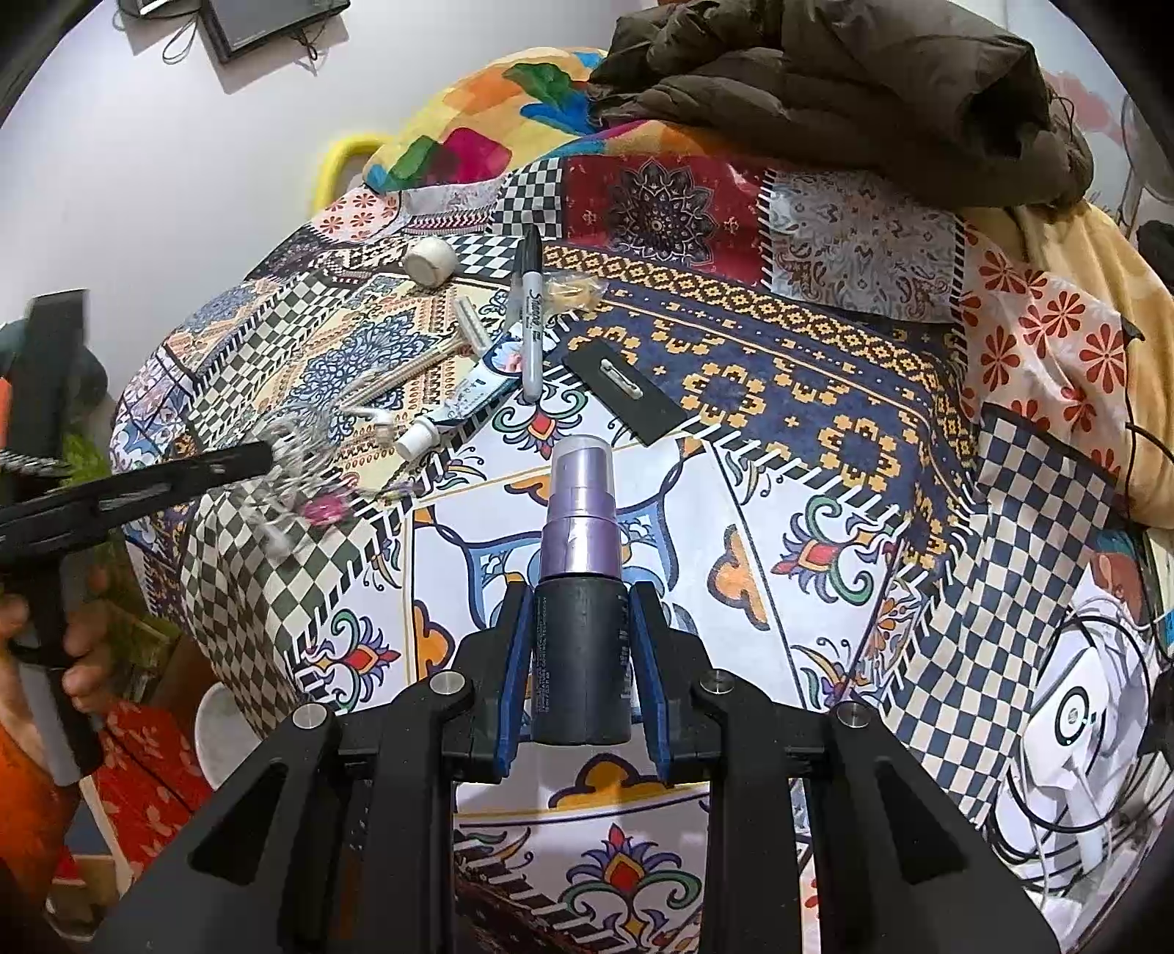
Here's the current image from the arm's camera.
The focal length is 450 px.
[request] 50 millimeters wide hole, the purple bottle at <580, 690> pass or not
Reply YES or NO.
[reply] YES
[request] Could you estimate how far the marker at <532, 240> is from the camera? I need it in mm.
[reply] 257
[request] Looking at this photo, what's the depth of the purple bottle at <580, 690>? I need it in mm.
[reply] 98
